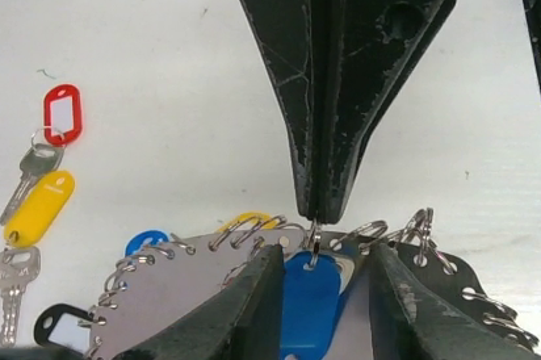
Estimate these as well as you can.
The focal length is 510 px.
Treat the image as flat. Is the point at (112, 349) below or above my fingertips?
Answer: below
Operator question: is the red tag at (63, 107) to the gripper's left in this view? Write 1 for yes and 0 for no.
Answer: 1
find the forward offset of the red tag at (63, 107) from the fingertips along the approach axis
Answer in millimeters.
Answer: 162 mm
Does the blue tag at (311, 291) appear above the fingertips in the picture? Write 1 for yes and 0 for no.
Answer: 0
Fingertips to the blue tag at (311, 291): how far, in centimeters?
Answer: 1.4 cm
